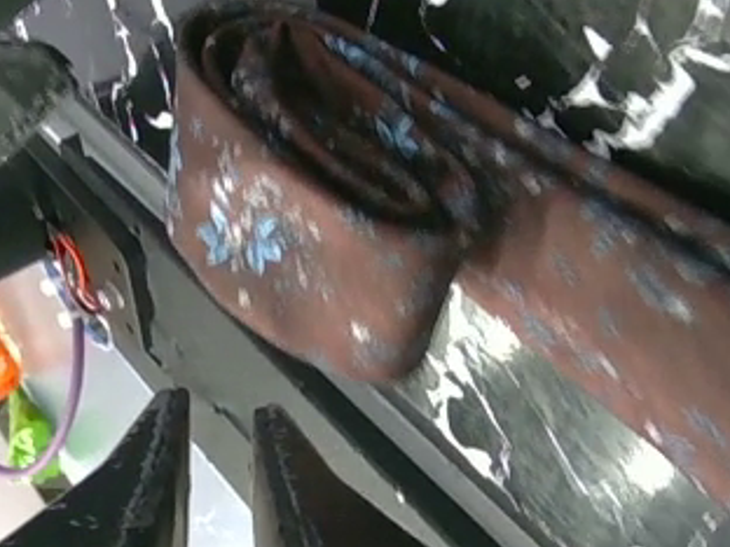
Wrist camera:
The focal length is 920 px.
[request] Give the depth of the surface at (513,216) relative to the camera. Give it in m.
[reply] Approximately 0.169 m.
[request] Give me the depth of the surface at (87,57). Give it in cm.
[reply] Approximately 32.8 cm.
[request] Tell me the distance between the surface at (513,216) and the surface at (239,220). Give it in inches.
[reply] Approximately 2.0 in.
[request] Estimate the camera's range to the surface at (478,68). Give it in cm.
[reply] Approximately 17.5 cm.
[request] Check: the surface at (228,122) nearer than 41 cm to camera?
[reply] Yes.
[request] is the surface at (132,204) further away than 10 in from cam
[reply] Yes.
